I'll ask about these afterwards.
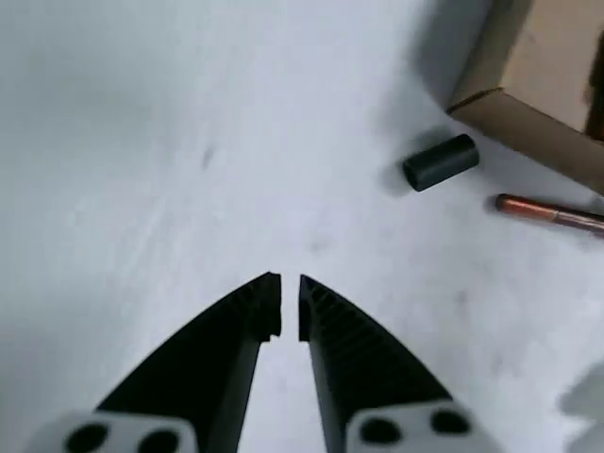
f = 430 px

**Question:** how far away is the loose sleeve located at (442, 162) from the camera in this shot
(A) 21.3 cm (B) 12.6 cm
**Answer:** (A)

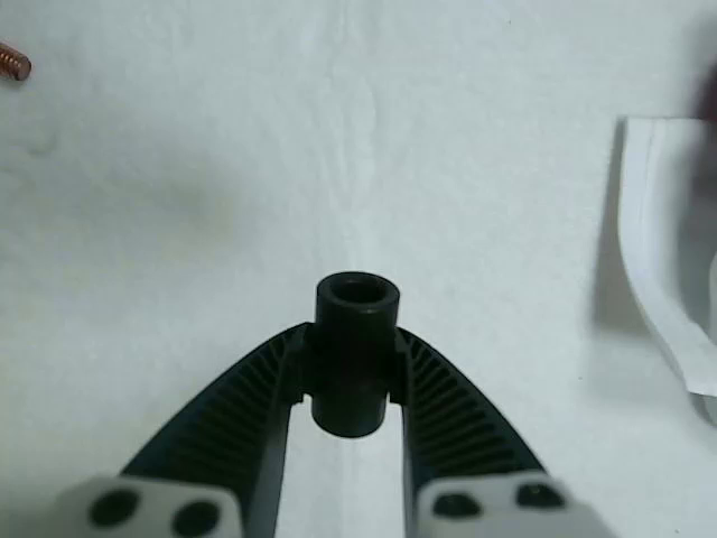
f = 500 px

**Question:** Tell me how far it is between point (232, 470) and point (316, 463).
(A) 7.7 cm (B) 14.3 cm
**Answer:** (B)

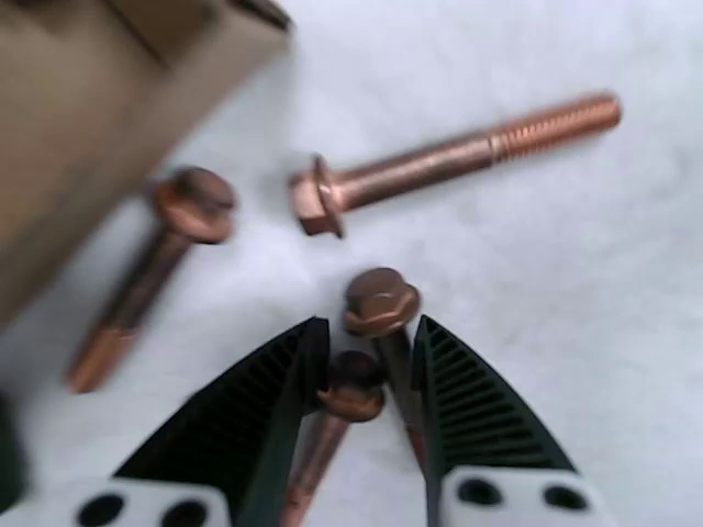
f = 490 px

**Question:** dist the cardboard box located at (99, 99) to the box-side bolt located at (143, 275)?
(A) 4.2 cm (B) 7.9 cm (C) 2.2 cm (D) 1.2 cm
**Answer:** (A)

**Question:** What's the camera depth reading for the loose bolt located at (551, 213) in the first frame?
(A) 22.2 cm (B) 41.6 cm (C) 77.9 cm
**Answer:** (A)

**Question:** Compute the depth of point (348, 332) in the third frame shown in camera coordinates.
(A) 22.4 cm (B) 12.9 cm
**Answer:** (B)

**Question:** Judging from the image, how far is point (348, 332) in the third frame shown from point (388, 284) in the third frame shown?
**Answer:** 1.6 cm.

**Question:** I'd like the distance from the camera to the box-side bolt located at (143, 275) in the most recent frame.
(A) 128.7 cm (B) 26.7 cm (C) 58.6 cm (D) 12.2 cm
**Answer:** (D)

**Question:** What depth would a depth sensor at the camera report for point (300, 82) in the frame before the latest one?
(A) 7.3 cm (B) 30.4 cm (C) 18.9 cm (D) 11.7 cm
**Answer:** (C)

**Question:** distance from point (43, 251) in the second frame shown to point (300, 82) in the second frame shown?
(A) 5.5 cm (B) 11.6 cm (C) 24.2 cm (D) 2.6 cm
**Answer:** (B)

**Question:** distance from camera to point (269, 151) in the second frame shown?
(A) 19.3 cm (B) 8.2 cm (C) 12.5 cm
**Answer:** (A)

